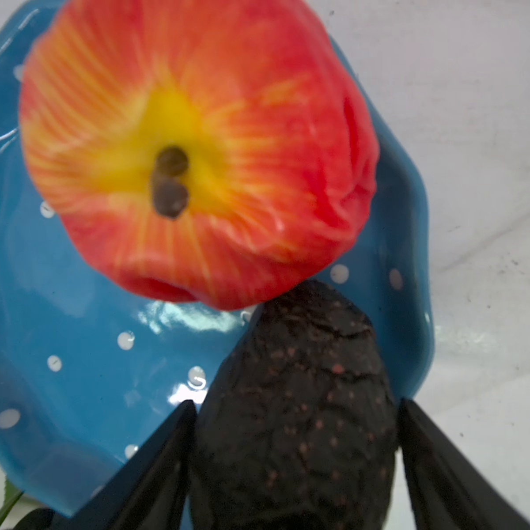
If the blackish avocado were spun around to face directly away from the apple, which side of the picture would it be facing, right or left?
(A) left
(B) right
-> (B)
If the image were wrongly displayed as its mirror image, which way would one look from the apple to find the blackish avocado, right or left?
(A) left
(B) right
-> (A)
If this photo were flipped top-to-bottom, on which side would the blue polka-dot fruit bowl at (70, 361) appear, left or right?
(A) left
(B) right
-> (A)
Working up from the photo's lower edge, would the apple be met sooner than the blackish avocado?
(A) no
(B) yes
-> (A)
